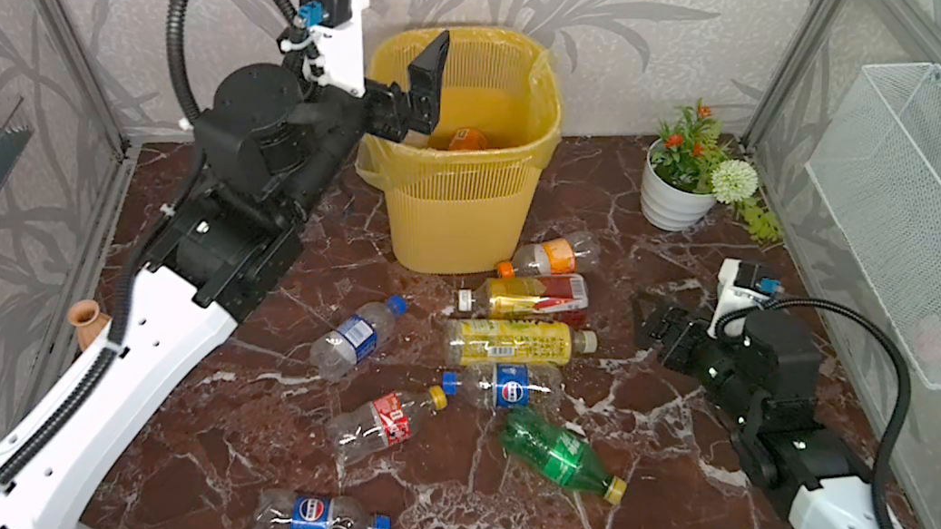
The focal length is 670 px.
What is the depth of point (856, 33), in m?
1.008
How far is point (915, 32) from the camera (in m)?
0.848
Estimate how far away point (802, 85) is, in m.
1.136
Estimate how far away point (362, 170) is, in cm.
91.6
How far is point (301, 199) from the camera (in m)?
0.490
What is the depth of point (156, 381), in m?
0.438
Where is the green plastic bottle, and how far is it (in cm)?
(563, 455), 81.1 cm
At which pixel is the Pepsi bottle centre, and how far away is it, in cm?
(495, 386), 87.3 cm
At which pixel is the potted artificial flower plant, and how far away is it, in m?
(693, 165), 1.000 m
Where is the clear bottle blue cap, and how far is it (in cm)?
(353, 339), 91.6 cm
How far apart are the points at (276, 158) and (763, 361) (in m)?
0.483
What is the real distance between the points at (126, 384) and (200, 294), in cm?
7.0
